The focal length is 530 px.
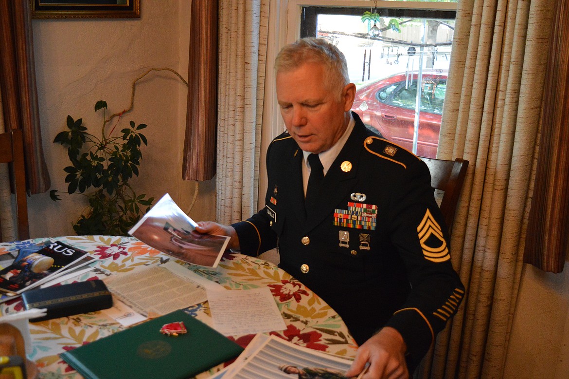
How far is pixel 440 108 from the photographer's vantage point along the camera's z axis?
2.26 m

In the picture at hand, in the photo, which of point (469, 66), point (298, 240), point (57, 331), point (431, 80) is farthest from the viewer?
point (431, 80)

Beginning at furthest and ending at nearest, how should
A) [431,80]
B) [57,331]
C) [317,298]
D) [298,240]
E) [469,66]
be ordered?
[431,80] → [469,66] → [298,240] → [317,298] → [57,331]

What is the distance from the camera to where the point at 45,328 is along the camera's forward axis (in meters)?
1.13

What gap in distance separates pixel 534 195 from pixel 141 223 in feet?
4.07

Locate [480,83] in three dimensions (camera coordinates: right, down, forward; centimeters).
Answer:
(69, -37, 187)

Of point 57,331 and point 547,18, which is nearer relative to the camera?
point 57,331

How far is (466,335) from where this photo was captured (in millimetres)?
2057

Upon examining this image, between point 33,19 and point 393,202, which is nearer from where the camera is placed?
point 393,202

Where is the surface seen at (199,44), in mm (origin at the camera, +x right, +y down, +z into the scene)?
(-415, -703, 2568)

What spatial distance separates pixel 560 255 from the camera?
1706 millimetres

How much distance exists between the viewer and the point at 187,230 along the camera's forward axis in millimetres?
1529

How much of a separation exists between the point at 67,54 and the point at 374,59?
4.52 ft

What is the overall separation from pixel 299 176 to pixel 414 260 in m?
0.45

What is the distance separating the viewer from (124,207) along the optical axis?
2721 millimetres

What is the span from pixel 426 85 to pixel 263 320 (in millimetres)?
1467

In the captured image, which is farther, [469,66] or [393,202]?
[469,66]

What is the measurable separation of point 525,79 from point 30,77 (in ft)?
6.06

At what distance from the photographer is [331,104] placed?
1443 millimetres

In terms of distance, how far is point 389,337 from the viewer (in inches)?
43.8

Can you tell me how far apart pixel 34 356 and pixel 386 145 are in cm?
102

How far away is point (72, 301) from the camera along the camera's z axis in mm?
1186

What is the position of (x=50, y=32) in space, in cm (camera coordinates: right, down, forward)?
(-101, -68, 229)
